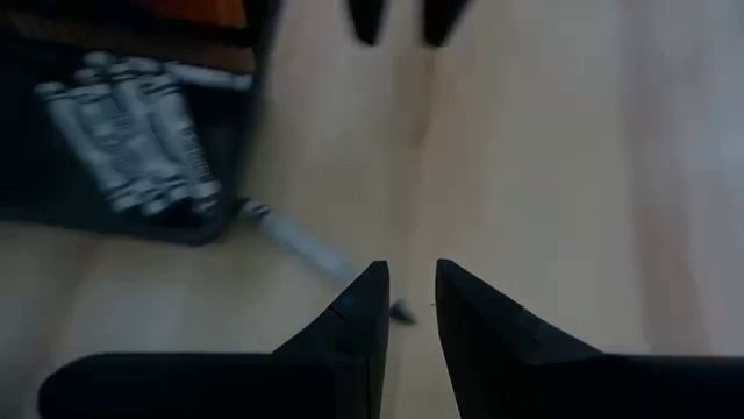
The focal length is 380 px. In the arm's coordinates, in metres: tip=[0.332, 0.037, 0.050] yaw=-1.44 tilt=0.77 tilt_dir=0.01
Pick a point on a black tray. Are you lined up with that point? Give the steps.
Black tray: at (50, 196)
Going straight down, the gripper lands at: (384, 308)
Error right in the image: about -0.145 m
Error up in the image: about 0.042 m
Image right, in the arm's axes = (cos(yaw), sin(yaw)) = (cos(-1.44), sin(-1.44)) = (0.130, -0.991)
Image up, in the arm's axes = (-sin(yaw), cos(yaw)) = (0.991, 0.130)
Move = error right * image right + error up * image up = -0.145 * (0.130, -0.991) + 0.042 * (0.991, 0.130) = (0.023, 0.149) m
Target = tip + move = (0.332, 0.037) + (0.023, 0.149) = (0.355, 0.186) m
Distance to move = sqrt(0.023^2 + 0.149^2) = 0.151 m
Lined up (within 0.02 m)? 0.151 >= 0.02, so no
